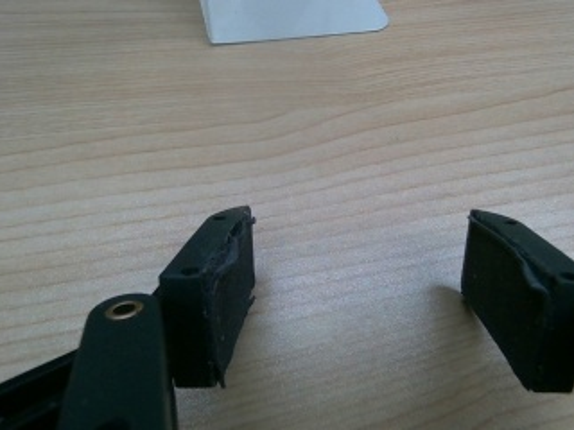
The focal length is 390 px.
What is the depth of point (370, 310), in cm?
10.5
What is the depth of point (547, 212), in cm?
12.5
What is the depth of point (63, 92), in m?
0.150
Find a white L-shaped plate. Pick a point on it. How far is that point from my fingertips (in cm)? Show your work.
Where the fingertips would meet: at (354, 241), depth ~ 11.4 cm
White L-shaped plate: at (243, 22), depth ~ 17.9 cm
Forward = object depth - fingertip depth = 17.9 - 11.4 = 6.5 cm
Right of the fingertips ~ -4.6 cm
Down from the fingertips ~ -9.7 cm
Distance = sqrt(forward**2 + right**2 + down**2) = sqrt(6.5**2 + (-4.6)**2 + (-9.7)**2) = 12.5 cm
